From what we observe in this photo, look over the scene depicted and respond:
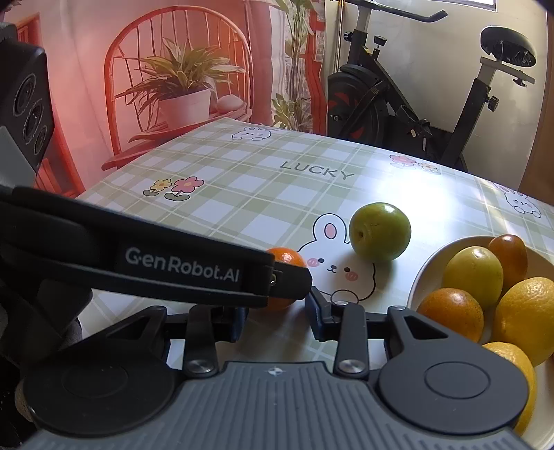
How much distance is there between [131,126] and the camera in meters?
0.503

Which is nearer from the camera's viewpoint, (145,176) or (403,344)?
(403,344)

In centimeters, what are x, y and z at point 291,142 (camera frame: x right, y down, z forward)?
(2.7, -13.4, 38.0)

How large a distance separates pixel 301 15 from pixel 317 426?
103.1 centimetres

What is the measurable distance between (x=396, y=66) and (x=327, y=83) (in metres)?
0.374

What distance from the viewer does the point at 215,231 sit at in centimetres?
22.6

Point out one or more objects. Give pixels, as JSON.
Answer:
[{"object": "exercise bike", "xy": [398, 104]}]

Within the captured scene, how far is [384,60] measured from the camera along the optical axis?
1003 mm

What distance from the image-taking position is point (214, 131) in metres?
0.453

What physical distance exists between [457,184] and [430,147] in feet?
2.218

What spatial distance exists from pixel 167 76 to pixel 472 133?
1184mm

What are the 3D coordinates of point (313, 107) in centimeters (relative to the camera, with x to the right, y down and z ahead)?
(16.4, -50.5, 98.0)

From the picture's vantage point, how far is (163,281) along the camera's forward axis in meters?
0.065

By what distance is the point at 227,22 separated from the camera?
50.4 centimetres

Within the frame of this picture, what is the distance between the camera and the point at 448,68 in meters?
0.766

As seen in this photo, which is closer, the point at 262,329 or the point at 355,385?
the point at 355,385

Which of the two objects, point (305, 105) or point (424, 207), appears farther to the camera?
point (305, 105)

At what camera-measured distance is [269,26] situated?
59.6 cm
